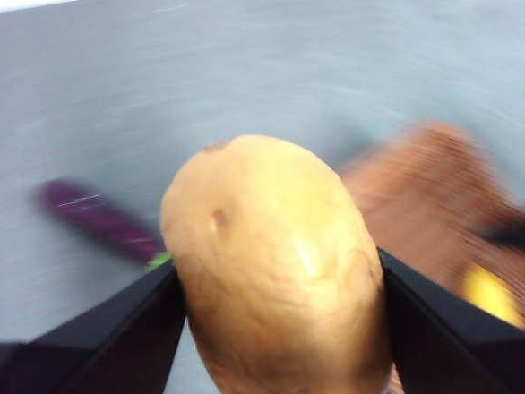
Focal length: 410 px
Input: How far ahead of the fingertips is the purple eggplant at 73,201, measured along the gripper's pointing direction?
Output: Still 24.8 centimeters.
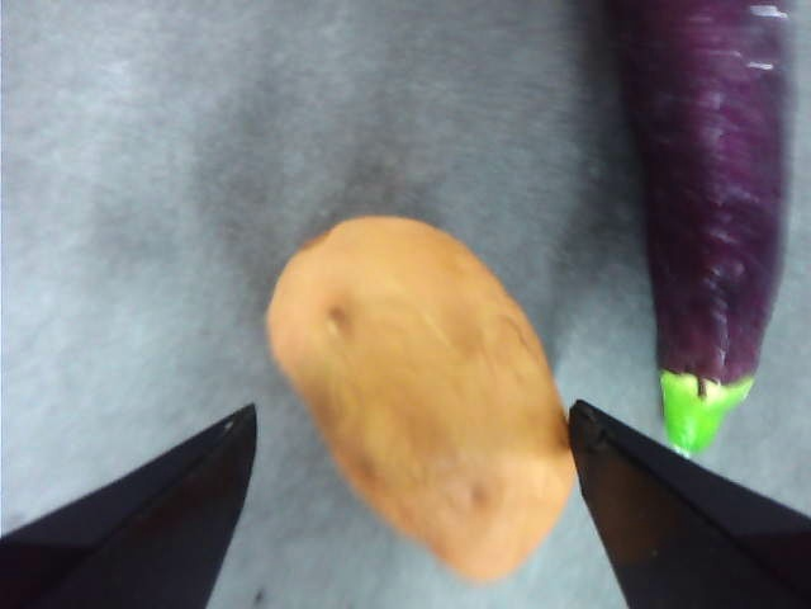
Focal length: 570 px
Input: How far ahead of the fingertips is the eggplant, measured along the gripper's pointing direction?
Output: Still 3.9 centimeters.
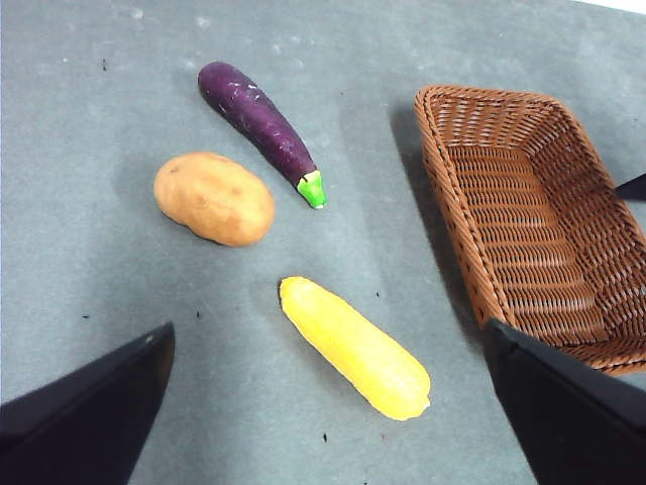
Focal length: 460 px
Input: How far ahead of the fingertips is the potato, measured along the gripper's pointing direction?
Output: Still 20.4 centimeters.
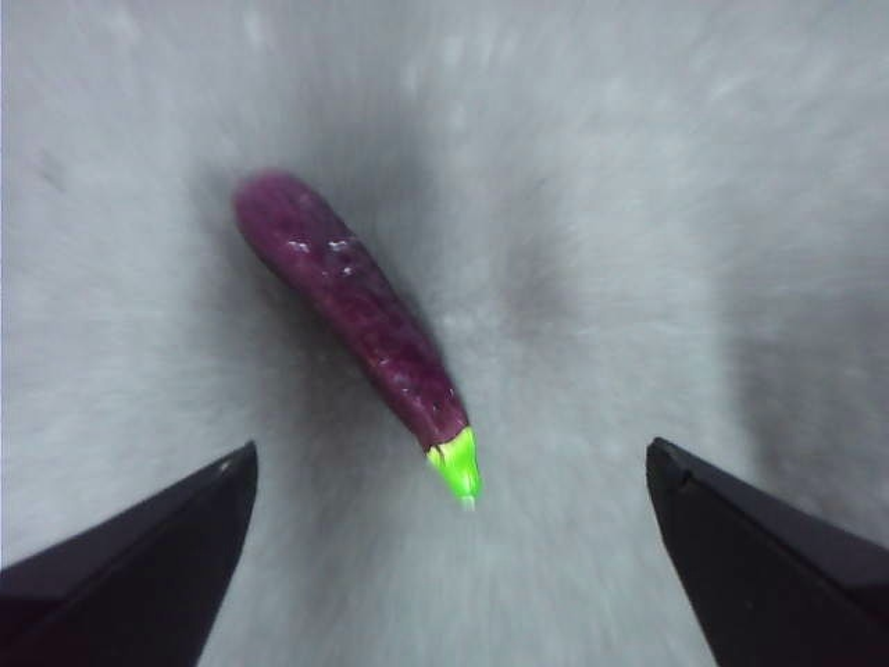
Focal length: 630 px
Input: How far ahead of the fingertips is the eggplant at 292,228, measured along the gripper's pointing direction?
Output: Still 16.7 centimeters.
